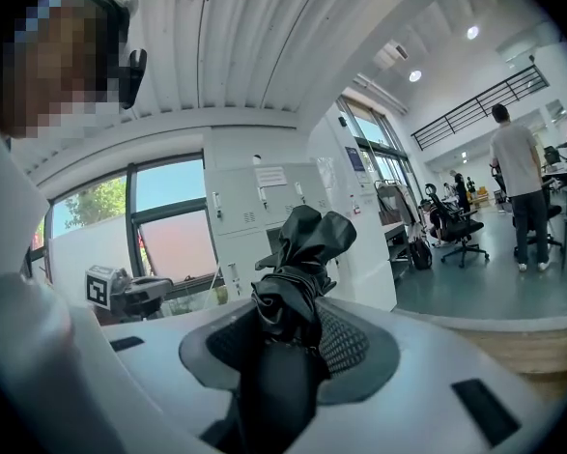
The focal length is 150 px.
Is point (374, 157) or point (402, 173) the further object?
point (402, 173)

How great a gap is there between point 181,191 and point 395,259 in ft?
10.609

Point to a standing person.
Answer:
[516, 169]

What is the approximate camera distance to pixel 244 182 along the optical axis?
3.198 feet

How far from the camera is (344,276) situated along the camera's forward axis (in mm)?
1142

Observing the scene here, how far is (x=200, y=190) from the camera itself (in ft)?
5.233

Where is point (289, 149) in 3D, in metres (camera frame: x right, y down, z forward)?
(0.071, -1.005, 1.753)

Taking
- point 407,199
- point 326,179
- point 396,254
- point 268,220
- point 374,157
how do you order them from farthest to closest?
1. point 374,157
2. point 407,199
3. point 396,254
4. point 326,179
5. point 268,220

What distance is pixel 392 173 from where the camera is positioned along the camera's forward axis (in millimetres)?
3234

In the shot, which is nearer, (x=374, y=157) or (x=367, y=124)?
(x=374, y=157)

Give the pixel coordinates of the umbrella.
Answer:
[300, 266]

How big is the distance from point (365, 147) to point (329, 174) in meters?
2.459

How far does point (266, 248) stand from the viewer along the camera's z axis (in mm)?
952

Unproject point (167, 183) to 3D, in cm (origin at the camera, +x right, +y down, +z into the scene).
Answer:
(-140.7, -52.5, 147.2)

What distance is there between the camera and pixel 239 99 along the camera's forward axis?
1.363 meters

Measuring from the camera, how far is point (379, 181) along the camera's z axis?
7.605 ft

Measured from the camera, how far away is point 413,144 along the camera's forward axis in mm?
3763

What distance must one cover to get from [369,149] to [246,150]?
299.6 centimetres

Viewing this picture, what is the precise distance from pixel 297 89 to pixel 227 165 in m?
1.279
